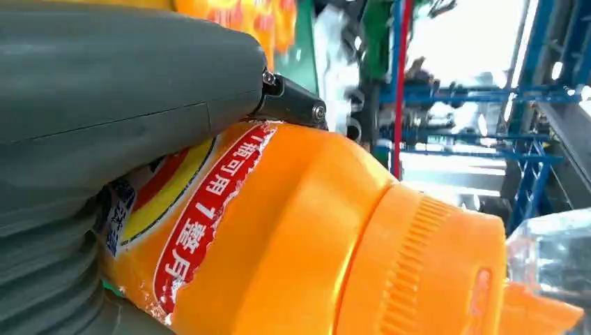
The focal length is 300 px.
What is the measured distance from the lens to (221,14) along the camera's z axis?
0.349 metres
